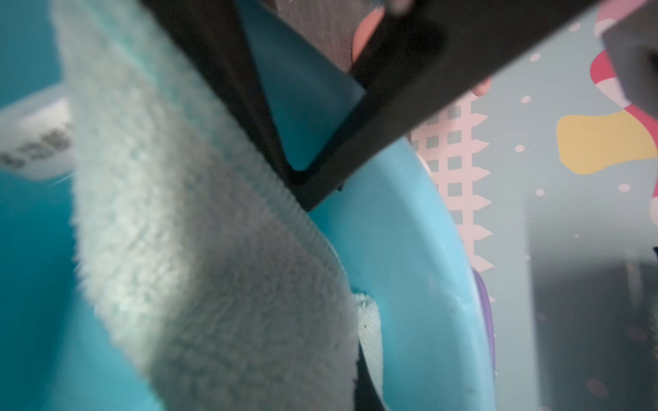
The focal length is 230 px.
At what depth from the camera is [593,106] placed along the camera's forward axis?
1.400 ft

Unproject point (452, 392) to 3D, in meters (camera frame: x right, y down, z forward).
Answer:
(0.052, 0.072, 0.093)

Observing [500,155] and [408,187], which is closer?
[408,187]

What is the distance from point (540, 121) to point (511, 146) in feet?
0.207

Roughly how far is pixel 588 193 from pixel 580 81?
0.210 m

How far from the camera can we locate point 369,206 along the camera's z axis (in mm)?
96

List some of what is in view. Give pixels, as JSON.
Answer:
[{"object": "cloth", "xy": [212, 266]}]

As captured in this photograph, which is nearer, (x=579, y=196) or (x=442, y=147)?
(x=579, y=196)

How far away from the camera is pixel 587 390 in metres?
0.375

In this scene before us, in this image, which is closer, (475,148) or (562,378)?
(562,378)

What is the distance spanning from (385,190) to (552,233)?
0.545 m

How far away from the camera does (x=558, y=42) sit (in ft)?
1.605

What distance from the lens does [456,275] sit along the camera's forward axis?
3.37 inches

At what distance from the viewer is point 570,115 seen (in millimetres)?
448

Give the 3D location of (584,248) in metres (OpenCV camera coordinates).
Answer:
(0.459, 0.079, 0.405)

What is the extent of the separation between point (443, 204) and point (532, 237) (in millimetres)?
529

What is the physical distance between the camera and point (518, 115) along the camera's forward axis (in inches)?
20.14

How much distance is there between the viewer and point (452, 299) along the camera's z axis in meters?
0.087
